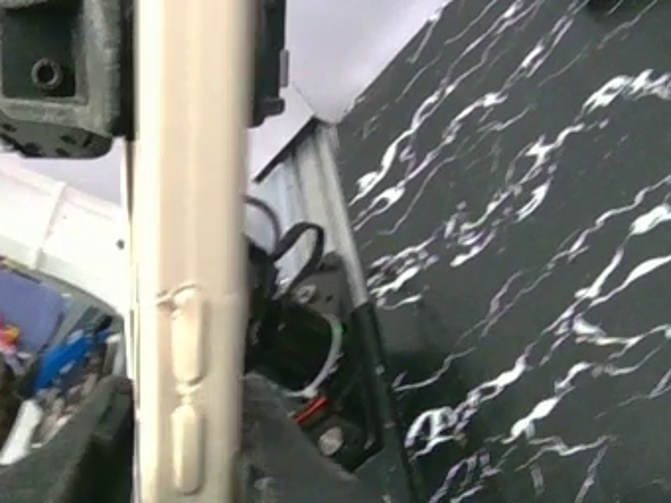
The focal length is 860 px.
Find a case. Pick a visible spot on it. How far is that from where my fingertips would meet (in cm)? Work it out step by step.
Where the fingertips would meet: pixel (179, 392), depth ≈ 14.9 cm
Case: pixel (190, 204), depth ≈ 9.7 cm
Forward = object depth - fingertip depth = 9.7 - 14.9 = -5.2 cm
Right of the fingertips ≈ 0.4 cm
Down from the fingertips ≈ -2.7 cm
Total distance = sqrt(forward^2 + right^2 + down^2) = sqrt((-5.2)^2 + 0.4^2 + (-2.7)^2) = 5.9 cm
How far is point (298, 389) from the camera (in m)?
0.597
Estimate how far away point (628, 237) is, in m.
0.443
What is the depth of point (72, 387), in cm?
102.2
